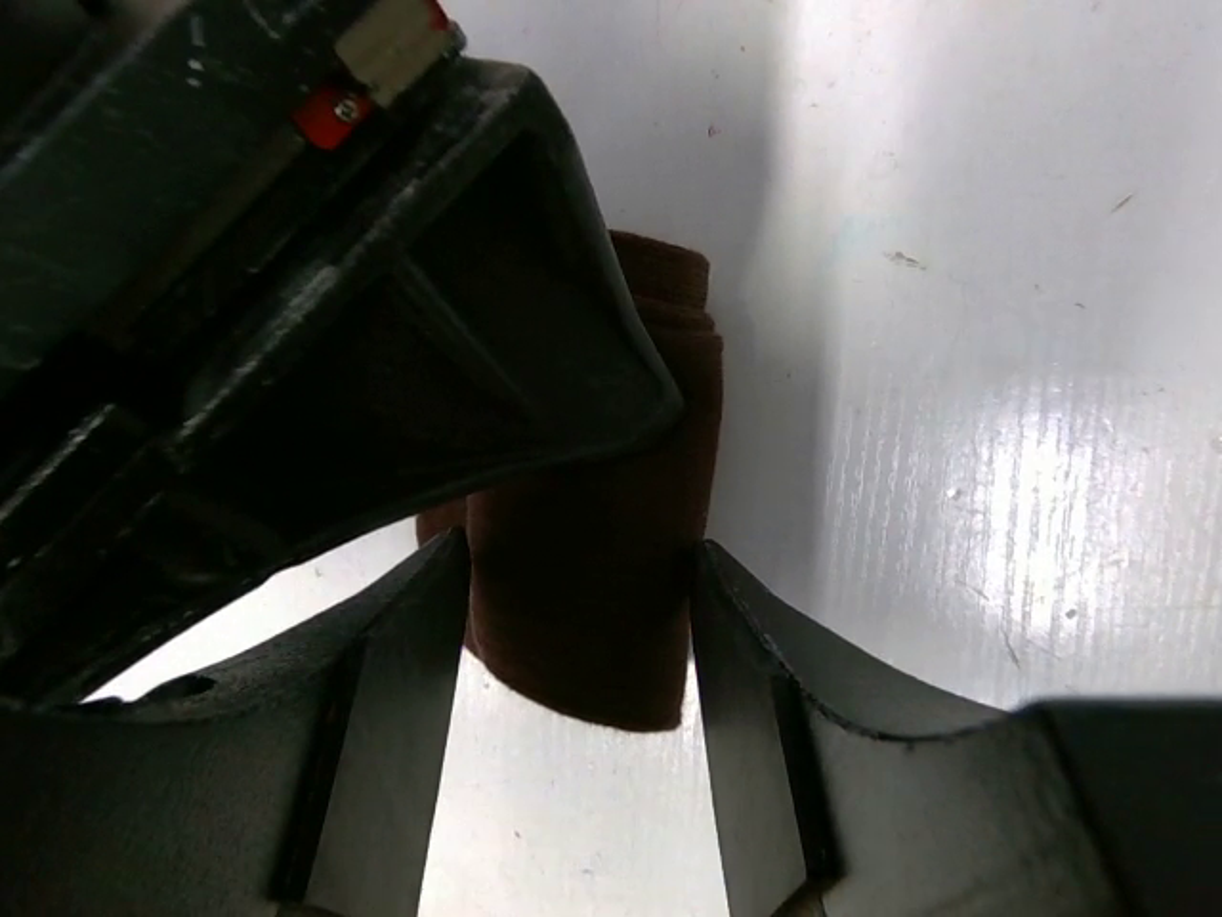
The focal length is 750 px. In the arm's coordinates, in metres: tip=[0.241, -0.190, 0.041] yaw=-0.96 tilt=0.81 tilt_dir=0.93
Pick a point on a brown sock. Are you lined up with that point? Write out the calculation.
Brown sock: at (579, 549)
Where the gripper would land if lowered straight down: (578, 552)
Offset right in the image ≈ 0.001 m
Offset up in the image ≈ 0.002 m
Image right, in the arm's axes = (cos(yaw), sin(yaw)) = (cos(-0.96), sin(-0.96)) = (0.574, -0.819)
Image up, in the arm's axes = (-sin(yaw), cos(yaw)) = (0.819, 0.574)
Move = offset right × image right + offset up × image up = 0.001 × (0.574, -0.819) + 0.002 × (0.819, 0.574) = (0.002, 0.000) m
Target = tip + move = (0.241, -0.190) + (0.002, 0.000) = (0.243, -0.190) m
Length of the move = √(0.002² + 0.000²) = 0.002 m
Lined up (within 0.02 m)? 0.002 < 0.02, so yes
